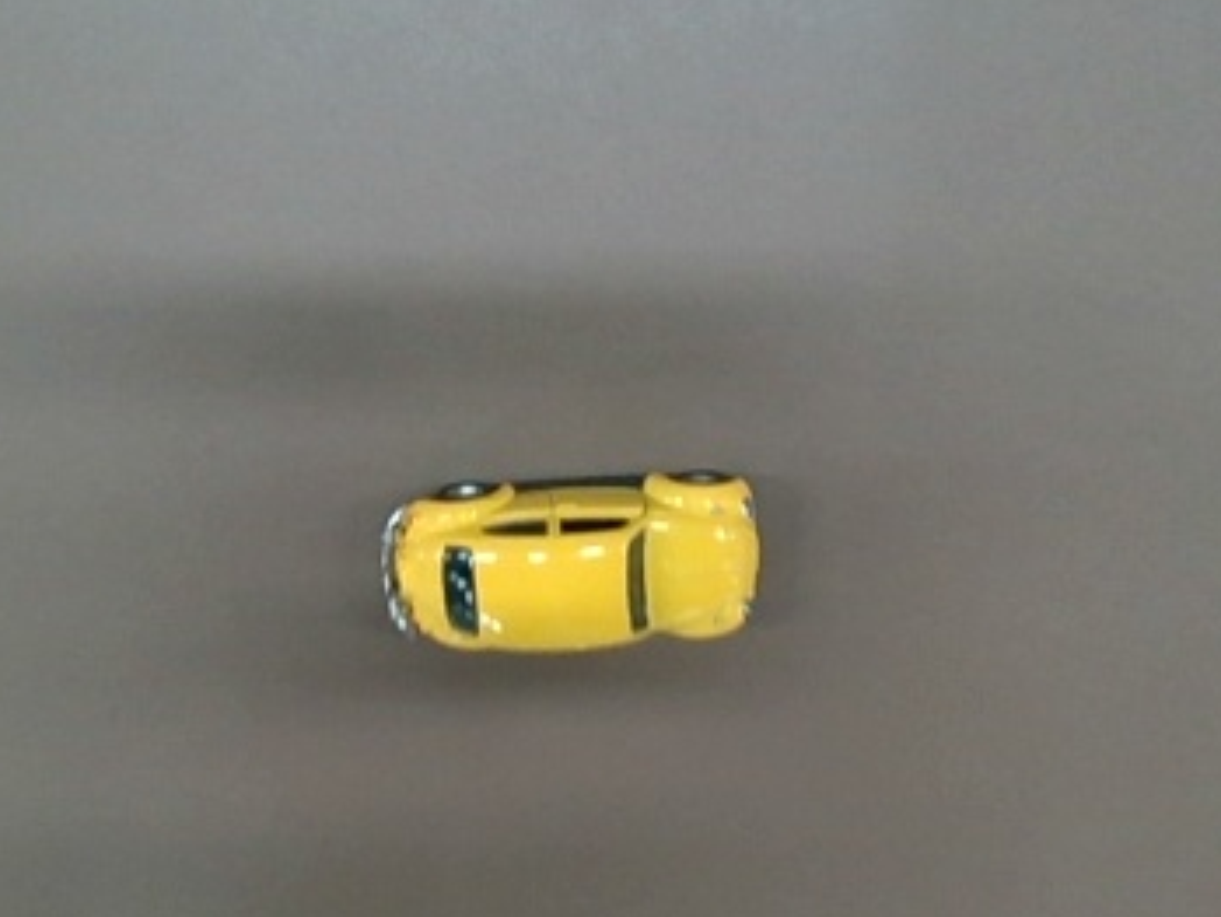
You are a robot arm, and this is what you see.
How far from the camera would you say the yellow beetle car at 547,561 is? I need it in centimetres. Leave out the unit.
37.6
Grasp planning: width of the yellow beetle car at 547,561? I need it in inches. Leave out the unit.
1.9
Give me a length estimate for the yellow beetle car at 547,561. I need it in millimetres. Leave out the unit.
109
